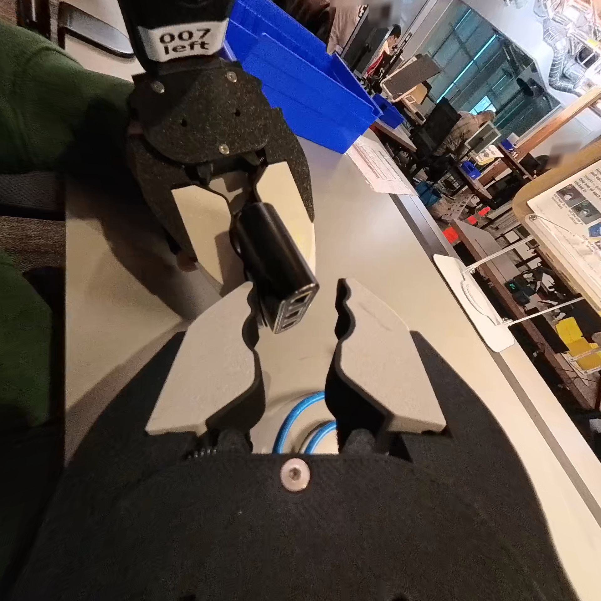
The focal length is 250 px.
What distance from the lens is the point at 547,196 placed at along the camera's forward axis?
492 millimetres

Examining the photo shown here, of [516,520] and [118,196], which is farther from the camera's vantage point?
[118,196]

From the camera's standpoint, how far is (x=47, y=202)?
0.257 m

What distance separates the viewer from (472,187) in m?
3.633

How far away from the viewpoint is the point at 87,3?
322mm

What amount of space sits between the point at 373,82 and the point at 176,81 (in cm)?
298.0

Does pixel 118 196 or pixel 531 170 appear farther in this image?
pixel 531 170

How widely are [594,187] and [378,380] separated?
67.1 centimetres

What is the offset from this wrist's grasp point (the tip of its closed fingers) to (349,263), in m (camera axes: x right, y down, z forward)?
(0.069, -0.043, 0.208)

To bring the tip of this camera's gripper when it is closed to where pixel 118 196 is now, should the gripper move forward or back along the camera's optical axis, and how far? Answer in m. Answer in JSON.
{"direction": "forward", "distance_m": 0.064}

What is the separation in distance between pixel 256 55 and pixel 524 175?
6171 mm

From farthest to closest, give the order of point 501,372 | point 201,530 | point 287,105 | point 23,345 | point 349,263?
point 501,372 > point 287,105 > point 349,263 > point 23,345 > point 201,530

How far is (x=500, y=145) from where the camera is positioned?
4392mm

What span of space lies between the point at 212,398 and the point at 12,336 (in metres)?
0.240

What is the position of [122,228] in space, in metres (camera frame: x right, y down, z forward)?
(-0.139, -0.057, 0.197)

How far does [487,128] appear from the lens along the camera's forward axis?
306.4cm

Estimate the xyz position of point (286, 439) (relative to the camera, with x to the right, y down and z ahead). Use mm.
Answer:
(-10, 102, 184)

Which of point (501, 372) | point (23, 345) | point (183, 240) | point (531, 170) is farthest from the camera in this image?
point (531, 170)

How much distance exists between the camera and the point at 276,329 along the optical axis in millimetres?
148

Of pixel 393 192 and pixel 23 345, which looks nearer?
pixel 23 345

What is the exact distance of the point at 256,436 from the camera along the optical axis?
0.572 ft

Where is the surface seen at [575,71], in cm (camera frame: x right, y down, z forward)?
(526.4, -438.9, 482.7)

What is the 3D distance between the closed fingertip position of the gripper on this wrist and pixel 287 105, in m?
0.411

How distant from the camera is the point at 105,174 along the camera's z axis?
212 millimetres

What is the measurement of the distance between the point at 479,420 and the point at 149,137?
0.600ft

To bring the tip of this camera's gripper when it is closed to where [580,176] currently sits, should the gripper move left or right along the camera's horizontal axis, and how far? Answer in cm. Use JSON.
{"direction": "right", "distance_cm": 51.9}

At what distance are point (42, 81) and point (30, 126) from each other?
0.101 ft
